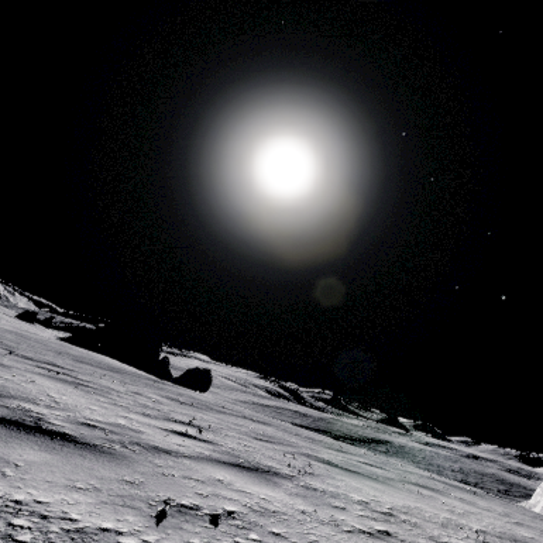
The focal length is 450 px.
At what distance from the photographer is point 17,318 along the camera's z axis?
1836 inches

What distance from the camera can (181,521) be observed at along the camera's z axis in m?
2.28

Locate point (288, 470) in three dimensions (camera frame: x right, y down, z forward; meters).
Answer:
(0.20, 2.18, 4.67)

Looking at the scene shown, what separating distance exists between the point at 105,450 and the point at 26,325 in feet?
135

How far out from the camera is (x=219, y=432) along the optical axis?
622 centimetres

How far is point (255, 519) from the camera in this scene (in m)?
2.59

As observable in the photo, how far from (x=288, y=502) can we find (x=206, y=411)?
583cm

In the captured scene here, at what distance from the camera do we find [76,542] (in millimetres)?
1786

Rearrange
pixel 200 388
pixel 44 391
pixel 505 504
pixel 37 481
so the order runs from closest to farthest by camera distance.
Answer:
pixel 37 481 < pixel 44 391 < pixel 505 504 < pixel 200 388

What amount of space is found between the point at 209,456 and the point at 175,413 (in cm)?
289

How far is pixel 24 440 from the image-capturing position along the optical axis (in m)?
3.09

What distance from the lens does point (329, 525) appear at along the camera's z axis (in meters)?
2.90

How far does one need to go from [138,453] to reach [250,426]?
16.6ft

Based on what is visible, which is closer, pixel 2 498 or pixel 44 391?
pixel 2 498

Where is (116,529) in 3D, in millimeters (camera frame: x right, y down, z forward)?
(-671, 1157, 1992)

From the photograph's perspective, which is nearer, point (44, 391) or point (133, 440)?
point (133, 440)

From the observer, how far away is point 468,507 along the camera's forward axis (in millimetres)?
5898

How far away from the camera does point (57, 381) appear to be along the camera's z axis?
6.77 meters

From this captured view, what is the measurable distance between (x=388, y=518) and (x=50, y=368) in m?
6.67

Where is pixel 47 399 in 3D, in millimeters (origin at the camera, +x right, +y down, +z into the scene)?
(-2238, 1373, 4892)

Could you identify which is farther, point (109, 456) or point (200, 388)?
point (200, 388)

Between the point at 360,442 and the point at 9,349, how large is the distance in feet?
212

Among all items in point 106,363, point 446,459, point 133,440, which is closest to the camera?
point 133,440
